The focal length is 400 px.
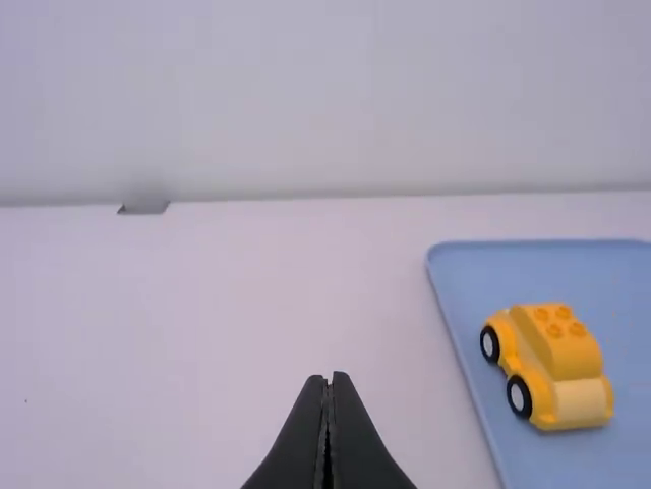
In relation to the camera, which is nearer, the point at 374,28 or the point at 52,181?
the point at 374,28

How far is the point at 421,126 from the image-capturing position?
0.536 meters

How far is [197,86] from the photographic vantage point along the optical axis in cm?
50.2

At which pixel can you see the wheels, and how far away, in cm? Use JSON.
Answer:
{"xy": [520, 396], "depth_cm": 27.2}

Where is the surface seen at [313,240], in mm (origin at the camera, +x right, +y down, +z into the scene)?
(-15, -10, 475)

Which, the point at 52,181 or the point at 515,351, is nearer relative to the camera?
the point at 515,351

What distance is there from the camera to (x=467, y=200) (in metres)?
0.556

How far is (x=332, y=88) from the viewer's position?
1.665ft

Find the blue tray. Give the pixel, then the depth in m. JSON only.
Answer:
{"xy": [458, 305], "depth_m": 0.377}

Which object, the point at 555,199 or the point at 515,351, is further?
the point at 555,199

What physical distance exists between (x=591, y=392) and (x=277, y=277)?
28.3 centimetres

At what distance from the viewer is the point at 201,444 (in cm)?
27.0

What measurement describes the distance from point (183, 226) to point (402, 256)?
0.276 m

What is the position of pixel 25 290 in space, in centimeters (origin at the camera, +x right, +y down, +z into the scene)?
(-30.9, 4.3, 40.5)

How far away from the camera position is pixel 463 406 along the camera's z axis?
0.955 feet

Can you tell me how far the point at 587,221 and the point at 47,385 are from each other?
1.975ft

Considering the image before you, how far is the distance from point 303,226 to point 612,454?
1.199ft

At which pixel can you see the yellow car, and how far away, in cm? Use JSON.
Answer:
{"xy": [554, 367], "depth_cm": 25.5}

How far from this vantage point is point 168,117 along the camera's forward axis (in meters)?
0.523

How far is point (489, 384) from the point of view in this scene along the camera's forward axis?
0.303 meters
